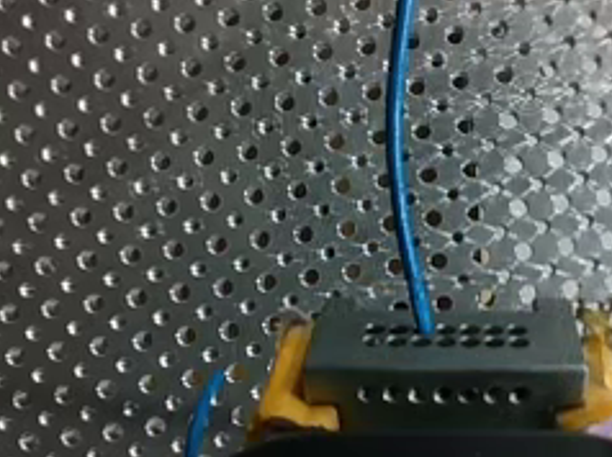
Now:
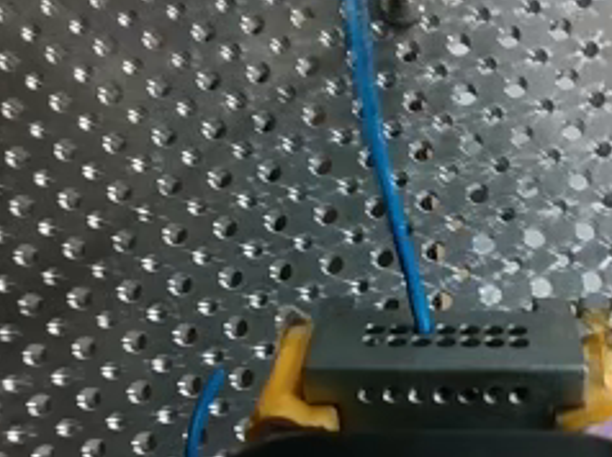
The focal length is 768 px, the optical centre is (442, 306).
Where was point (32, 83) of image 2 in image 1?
out of view
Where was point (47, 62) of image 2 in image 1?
out of view
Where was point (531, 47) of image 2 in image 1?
out of view
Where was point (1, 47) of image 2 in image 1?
out of view
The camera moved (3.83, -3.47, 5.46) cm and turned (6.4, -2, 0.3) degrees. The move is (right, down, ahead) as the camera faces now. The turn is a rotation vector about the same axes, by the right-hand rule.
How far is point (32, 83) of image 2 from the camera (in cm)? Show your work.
In image 1: out of view, so can't triangulate
Depth by eye: about 31.6 cm
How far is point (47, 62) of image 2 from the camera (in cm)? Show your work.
In image 1: out of view, so can't triangulate
Depth by eye: about 31.4 cm
